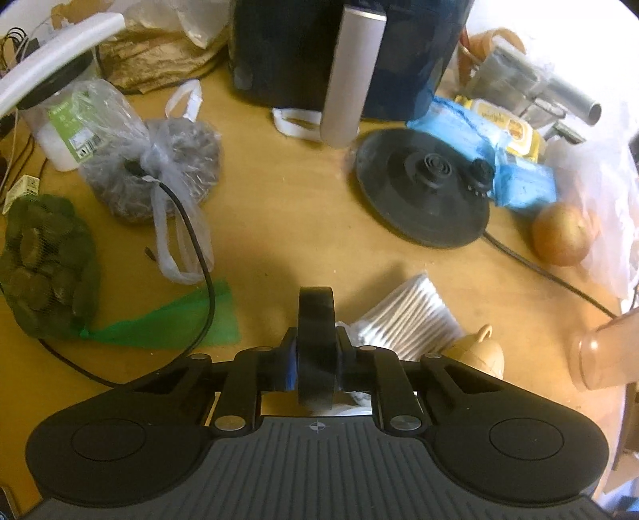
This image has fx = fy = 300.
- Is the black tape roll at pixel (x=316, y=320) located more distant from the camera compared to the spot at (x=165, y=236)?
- nope
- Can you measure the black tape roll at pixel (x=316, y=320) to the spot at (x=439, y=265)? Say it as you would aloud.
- seventeen centimetres
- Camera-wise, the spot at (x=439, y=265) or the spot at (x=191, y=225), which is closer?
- the spot at (x=191, y=225)
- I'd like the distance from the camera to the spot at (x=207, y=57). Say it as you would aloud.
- thirty-one centimetres
